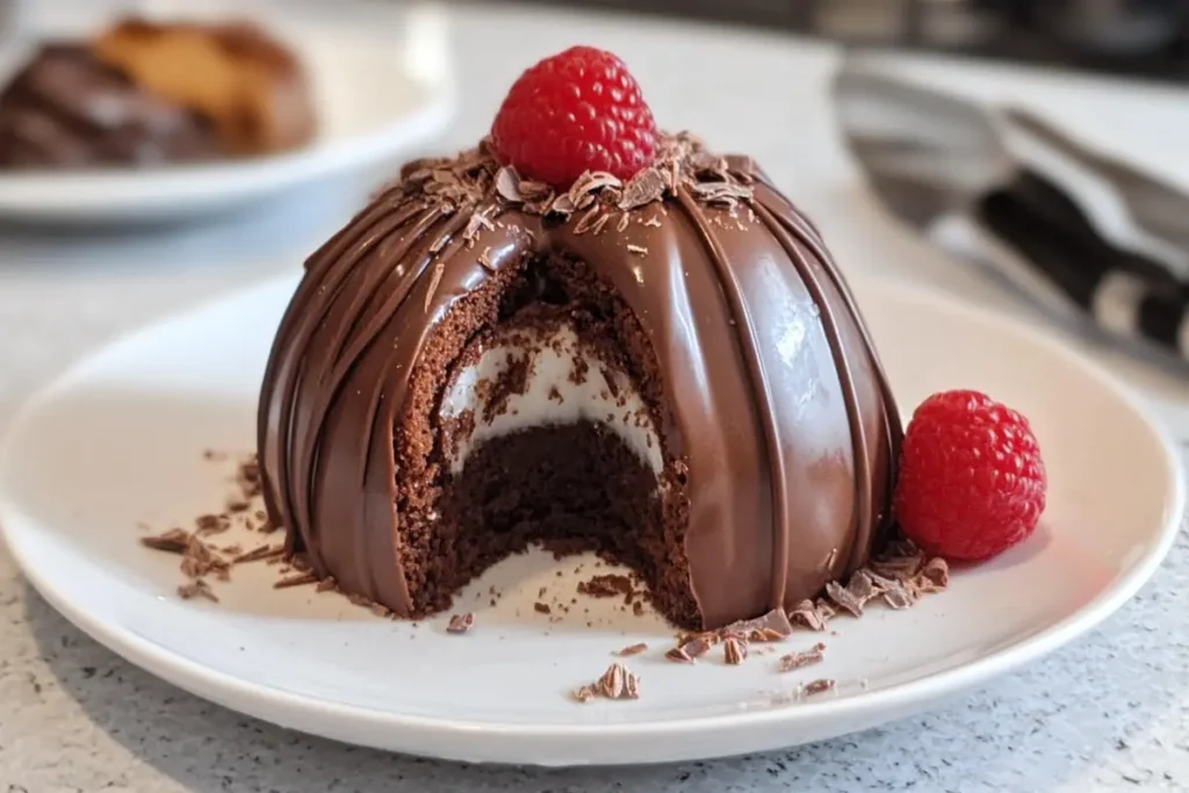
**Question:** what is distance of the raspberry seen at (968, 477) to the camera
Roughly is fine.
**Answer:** The raspberry seen at (968, 477) sits about 28cm away.

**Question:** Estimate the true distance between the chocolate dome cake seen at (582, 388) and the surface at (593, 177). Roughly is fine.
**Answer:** roughly 3cm

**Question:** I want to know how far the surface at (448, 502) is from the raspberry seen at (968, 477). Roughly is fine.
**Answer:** They're about 7cm apart.

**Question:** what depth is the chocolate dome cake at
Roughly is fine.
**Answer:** About 30cm from the camera.

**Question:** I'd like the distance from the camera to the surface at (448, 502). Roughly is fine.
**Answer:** Depth: 29cm.

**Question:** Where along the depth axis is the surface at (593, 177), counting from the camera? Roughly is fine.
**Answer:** 28cm.

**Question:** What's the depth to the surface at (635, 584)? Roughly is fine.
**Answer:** 29cm.

